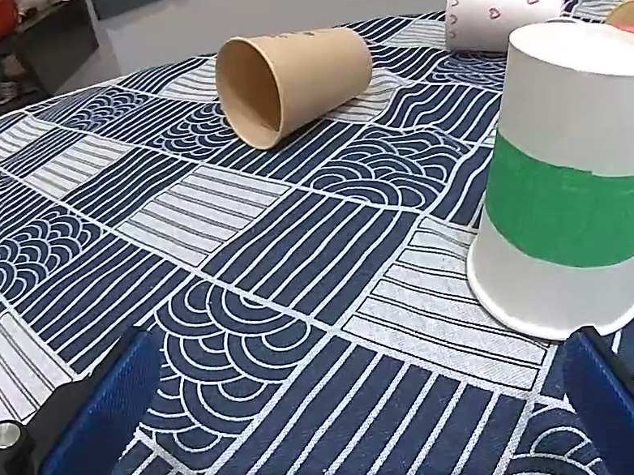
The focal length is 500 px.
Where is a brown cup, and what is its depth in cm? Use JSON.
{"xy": [276, 67], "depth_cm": 26.6}
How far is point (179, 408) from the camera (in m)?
0.154
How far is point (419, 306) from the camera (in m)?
0.182
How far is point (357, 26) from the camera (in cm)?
48.0
